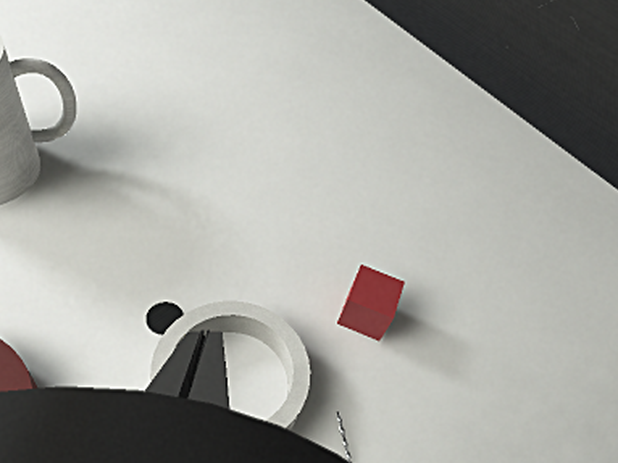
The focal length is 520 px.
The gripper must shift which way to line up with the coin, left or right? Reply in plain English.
Left, that's it.
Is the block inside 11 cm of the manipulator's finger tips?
No
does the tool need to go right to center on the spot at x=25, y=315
No
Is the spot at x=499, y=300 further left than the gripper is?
No
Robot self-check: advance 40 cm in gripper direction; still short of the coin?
No
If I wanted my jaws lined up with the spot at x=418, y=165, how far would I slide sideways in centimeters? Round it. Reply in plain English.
Roughly 13 cm right.
